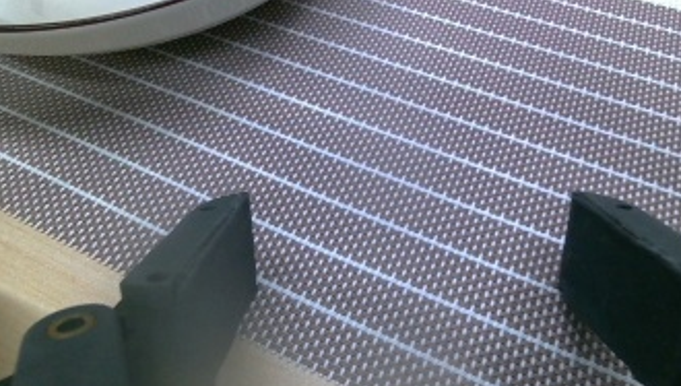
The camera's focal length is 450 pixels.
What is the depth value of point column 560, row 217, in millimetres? around 110 millimetres
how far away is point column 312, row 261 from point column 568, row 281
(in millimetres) around 59 millimetres
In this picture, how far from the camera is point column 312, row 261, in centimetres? around 10.9 centimetres
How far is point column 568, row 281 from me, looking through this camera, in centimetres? around 9.6 centimetres
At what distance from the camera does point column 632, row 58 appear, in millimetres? around 134 millimetres
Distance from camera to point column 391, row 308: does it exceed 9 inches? no
